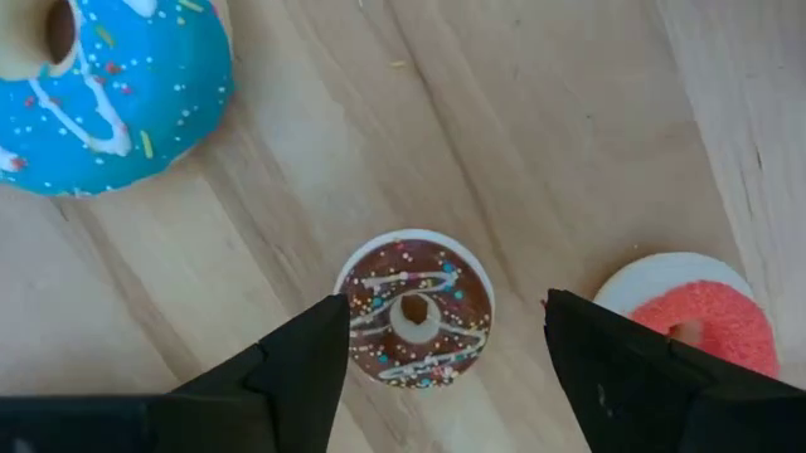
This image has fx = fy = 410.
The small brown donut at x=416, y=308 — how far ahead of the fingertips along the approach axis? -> 0.9 centimetres
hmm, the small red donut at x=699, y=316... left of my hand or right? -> Right
